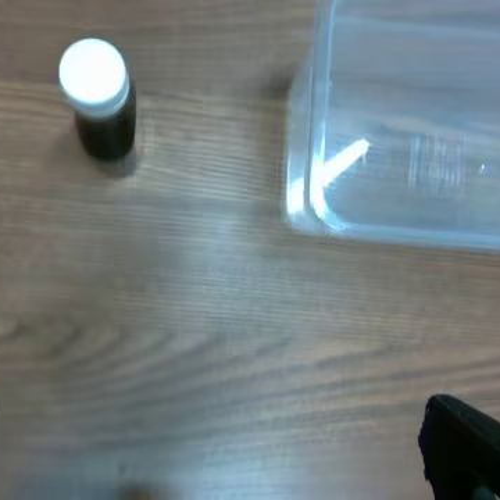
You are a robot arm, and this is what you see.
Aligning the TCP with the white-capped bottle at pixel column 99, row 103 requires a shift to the left.
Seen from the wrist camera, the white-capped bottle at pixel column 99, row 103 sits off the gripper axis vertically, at 44 mm up.
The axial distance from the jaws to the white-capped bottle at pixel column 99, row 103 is 134 mm.
